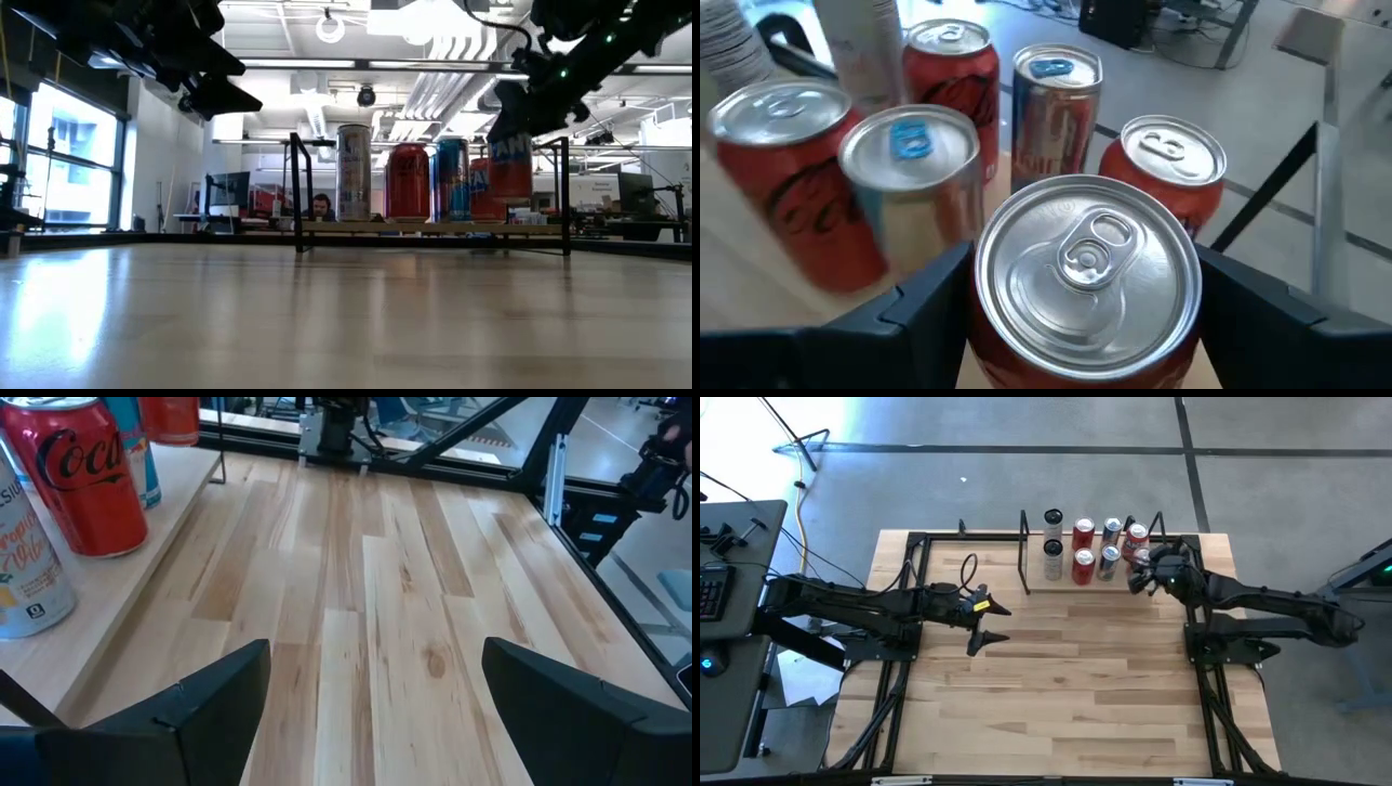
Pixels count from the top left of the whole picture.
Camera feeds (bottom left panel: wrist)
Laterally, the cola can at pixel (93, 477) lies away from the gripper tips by 19.9 centimetres to the left.
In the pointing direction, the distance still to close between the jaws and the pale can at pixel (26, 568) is 10.8 centimetres.
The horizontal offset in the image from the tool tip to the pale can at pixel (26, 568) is 20.8 centimetres to the left.
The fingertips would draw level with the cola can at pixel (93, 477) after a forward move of 17.2 centimetres.
